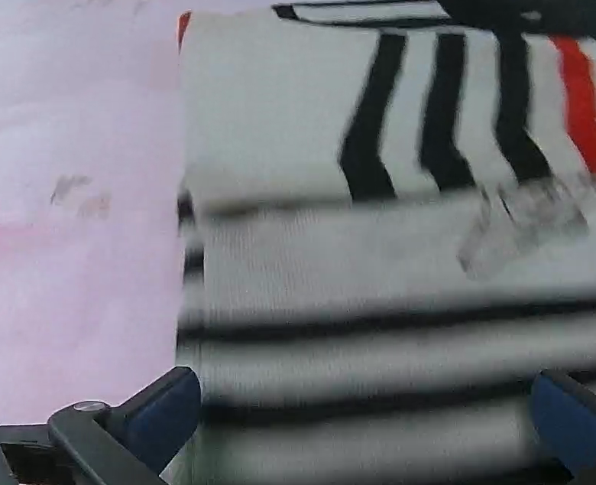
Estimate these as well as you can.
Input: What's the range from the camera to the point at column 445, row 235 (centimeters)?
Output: 22.1 cm
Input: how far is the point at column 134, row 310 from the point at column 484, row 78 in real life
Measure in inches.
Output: 8.9 in
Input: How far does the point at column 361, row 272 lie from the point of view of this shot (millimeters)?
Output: 210 mm
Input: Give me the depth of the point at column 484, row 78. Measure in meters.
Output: 0.303 m
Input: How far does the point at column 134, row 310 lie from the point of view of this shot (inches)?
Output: 8.2 in
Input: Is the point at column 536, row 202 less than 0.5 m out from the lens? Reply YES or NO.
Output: YES
